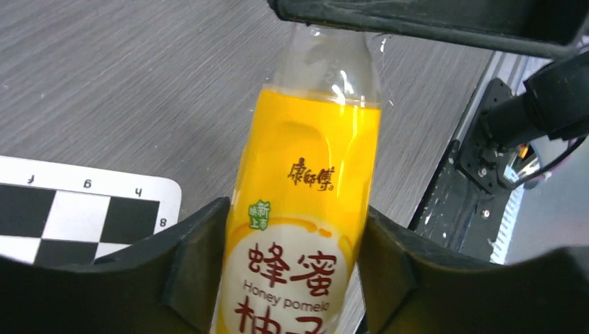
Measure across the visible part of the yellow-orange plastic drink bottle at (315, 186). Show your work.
Real size ≈ 4.7 cm
Edge pixels: (238, 175), (368, 195)
Apparent size = √((368 − 238)² + (195 − 175)²) = 132 px
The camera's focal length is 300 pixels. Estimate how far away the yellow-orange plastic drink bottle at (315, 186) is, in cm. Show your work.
Depth = focal length × real size ÷ apparent size = 300 × 4.7 ÷ 132 = 10.7 cm
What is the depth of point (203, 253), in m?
0.093
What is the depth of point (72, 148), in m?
0.242
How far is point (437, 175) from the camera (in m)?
0.381
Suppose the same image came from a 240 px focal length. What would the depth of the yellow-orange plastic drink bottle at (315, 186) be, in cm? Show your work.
Depth = focal length × real size ÷ apparent size = 240 × 4.7 ÷ 132 = 8.5 cm
